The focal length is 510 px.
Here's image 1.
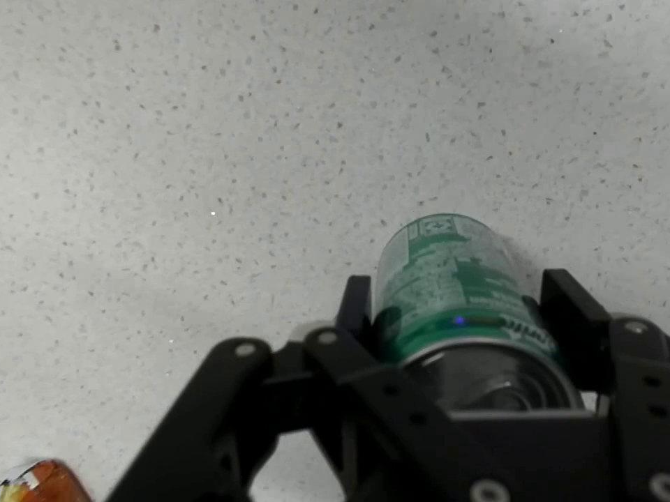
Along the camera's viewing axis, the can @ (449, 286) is 0.14 m out.
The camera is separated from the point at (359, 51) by 0.21 m.
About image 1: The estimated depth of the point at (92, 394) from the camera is 0.31 m.
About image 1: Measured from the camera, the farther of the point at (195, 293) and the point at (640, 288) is the point at (195, 293).
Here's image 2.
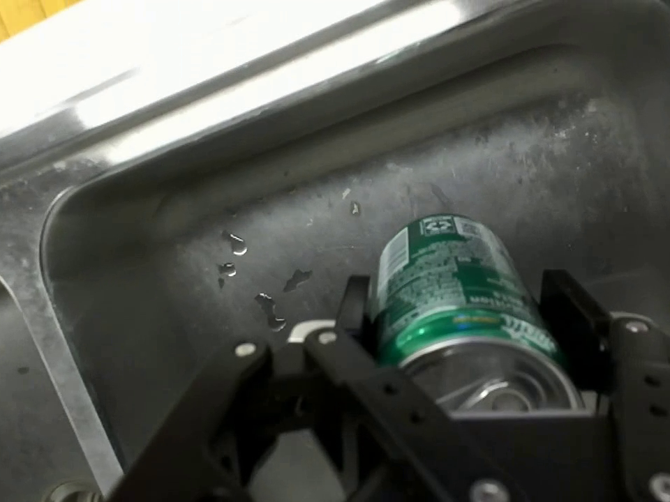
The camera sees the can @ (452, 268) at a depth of 0.15 m.
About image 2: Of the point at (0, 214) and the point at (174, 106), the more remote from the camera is the point at (0, 214).
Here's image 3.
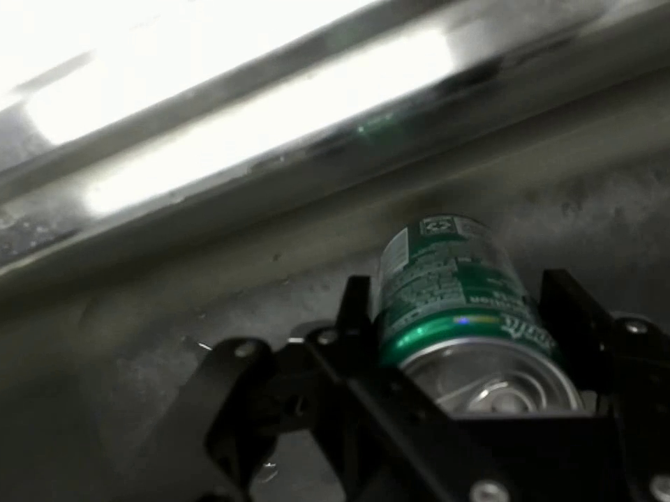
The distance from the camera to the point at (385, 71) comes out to 0.12 m.
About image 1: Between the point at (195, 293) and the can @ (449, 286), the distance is 0.17 m.
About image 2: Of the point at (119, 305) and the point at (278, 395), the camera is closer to the point at (278, 395).
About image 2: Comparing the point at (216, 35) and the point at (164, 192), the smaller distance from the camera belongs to the point at (216, 35).
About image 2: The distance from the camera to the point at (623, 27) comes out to 0.23 m.
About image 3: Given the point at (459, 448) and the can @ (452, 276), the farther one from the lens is the can @ (452, 276).
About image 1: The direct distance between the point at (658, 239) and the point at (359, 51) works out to 0.16 m.
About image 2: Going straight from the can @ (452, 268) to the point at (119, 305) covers 0.28 m.
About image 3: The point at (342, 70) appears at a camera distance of 0.12 m.
